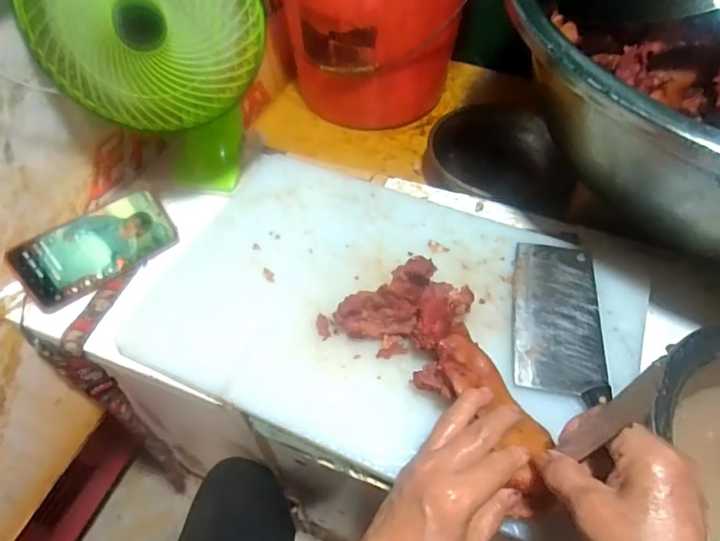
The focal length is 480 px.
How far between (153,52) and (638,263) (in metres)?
0.546

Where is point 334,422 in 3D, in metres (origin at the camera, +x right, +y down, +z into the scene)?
(-0.023, 0.137, 0.433)

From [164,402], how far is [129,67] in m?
0.509

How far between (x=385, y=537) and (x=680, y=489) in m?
0.178

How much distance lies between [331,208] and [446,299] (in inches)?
8.22

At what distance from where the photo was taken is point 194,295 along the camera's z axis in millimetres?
510

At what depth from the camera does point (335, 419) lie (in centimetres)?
43.4

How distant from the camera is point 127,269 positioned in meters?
0.560

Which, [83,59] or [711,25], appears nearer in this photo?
[83,59]

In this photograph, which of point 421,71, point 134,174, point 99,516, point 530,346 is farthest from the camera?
point 99,516

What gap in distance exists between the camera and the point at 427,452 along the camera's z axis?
0.348 metres

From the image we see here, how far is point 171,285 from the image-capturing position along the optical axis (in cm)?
51.6

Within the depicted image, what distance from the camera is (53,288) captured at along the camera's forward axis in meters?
0.528

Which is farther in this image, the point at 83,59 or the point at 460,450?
the point at 83,59

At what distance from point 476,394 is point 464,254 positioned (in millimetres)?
211

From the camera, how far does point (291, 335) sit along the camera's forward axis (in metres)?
0.488

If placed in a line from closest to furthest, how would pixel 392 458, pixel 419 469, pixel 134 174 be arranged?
1. pixel 419 469
2. pixel 392 458
3. pixel 134 174

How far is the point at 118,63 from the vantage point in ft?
1.449

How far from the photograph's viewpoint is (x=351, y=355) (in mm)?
471

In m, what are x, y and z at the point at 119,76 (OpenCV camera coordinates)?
(-0.225, -0.181, 0.448)

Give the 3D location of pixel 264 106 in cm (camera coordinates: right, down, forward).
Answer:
(-18.4, -31.7, 92.9)

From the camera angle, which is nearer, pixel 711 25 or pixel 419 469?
pixel 419 469

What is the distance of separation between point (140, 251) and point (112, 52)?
22.3 centimetres
